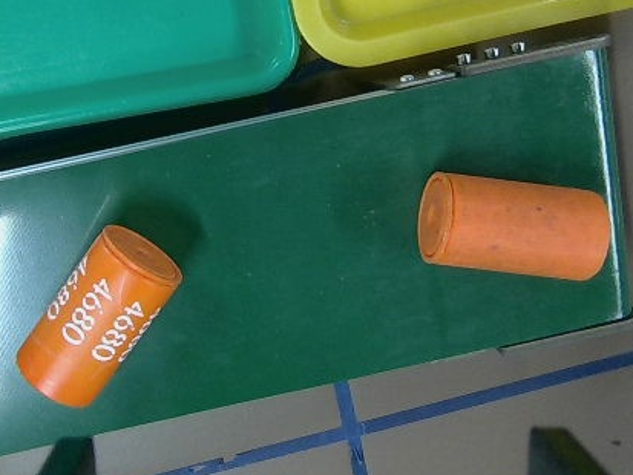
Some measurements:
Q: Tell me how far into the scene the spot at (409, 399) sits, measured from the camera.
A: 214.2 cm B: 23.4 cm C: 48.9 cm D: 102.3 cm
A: C
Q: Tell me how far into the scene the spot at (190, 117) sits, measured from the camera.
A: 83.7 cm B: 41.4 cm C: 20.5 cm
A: B
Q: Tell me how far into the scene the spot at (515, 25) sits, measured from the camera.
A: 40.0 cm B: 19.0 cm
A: A
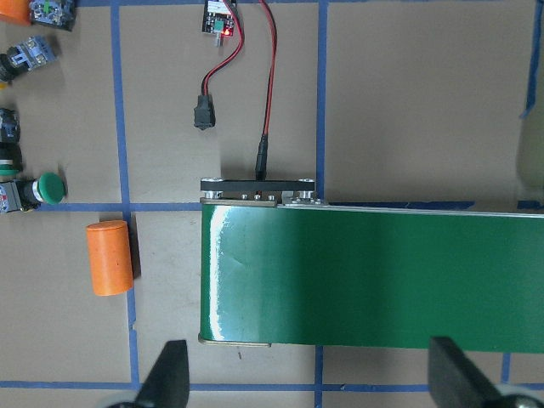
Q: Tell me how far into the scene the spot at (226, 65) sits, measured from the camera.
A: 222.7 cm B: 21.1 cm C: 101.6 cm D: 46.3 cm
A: D
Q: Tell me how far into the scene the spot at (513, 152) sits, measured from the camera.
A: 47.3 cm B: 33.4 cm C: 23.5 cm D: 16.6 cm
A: A
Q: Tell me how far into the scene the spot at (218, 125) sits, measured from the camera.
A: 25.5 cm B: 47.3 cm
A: B
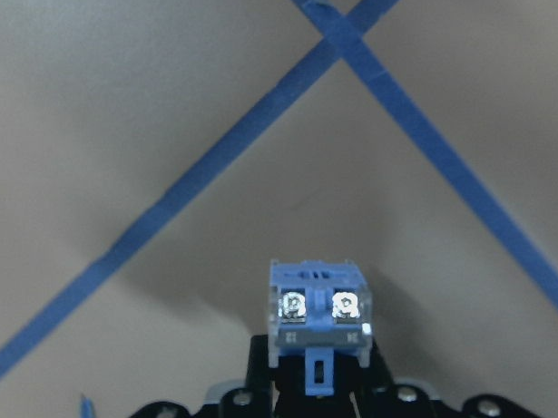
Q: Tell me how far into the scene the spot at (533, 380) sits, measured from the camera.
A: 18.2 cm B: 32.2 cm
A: A
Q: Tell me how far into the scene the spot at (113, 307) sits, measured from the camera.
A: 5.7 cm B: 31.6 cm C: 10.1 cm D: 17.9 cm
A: D
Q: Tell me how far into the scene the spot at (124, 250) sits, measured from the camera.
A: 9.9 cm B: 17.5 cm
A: B
